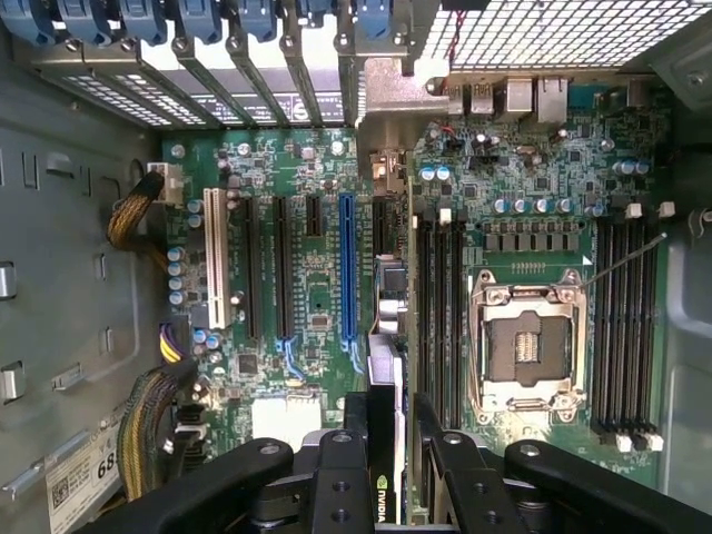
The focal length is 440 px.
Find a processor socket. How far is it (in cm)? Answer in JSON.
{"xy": [527, 328], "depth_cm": 28.1}
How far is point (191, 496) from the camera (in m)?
0.087
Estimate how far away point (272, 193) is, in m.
0.275
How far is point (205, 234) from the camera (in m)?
0.272
